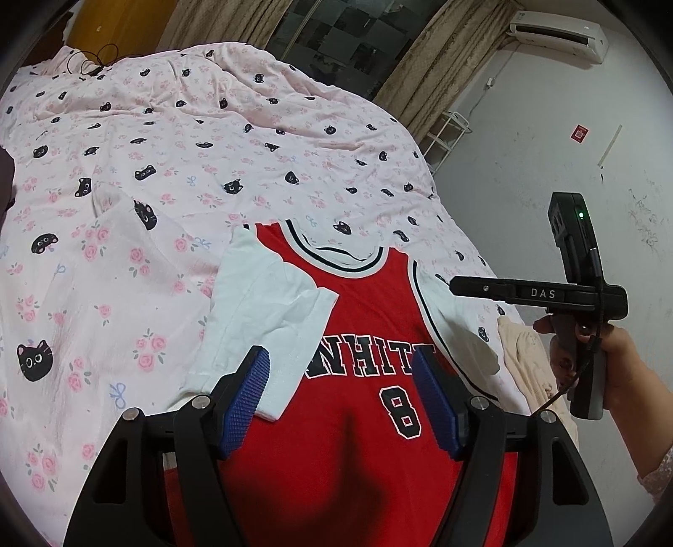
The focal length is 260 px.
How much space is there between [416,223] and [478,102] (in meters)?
1.97

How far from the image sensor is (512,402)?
0.28 metres

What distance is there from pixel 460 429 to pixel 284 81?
2.630 ft

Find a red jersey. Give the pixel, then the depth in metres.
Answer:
(370,303), 0.260 metres

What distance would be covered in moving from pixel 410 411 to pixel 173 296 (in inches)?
8.16

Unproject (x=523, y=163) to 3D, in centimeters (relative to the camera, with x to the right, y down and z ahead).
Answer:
(118.2, -76.5, 119.3)

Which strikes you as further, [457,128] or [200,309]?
[457,128]

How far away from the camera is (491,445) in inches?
2.01

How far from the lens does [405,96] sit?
163.6 cm

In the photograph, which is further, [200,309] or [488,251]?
[488,251]

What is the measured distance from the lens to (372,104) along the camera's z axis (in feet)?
2.37

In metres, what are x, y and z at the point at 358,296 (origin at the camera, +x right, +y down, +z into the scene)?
(0.021, 0.013, 0.259)

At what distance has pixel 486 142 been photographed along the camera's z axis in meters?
1.47

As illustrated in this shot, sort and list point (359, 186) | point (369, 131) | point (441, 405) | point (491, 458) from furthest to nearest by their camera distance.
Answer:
point (369, 131) > point (359, 186) > point (441, 405) > point (491, 458)

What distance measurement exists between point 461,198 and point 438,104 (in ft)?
2.78

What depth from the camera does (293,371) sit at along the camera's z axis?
0.16m

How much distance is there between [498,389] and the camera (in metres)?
0.28

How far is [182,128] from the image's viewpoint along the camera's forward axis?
370 mm
